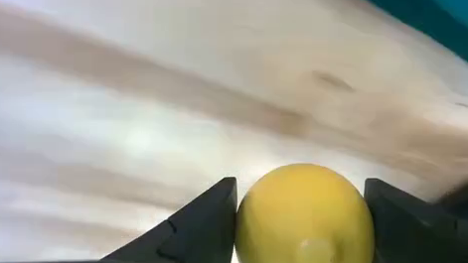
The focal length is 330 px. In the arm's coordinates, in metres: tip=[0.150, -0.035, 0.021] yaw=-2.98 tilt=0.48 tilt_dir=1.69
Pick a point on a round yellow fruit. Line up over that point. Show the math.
Round yellow fruit: at (303, 218)
Where the gripper would land: (311, 192)
Offset right in the picture ~ -0.004 m
Offset up in the picture ~ 0.015 m (measured in the arm's xy plane; from this camera angle, the point appears below the landing spot)
Picture right, in the arm's axes = (cos(yaw), sin(yaw)) = (cos(-2.98), sin(-2.98)) = (-0.987, -0.161)
Picture up, in the arm's axes = (-sin(yaw), cos(yaw)) = (0.161, -0.987)
Move = offset right * picture right + offset up * picture up = -0.004 * (-0.987, -0.161) + 0.015 * (0.161, -0.987) = (0.006, -0.014) m
Goal = tip + move = (0.150, -0.035) + (0.006, -0.014) = (0.156, -0.049) m
Distance to move = sqrt(0.006**2 + (-0.014)**2) = 0.015 m
Lined up already (within 0.02 m)? 0.015 < 0.02, so yes
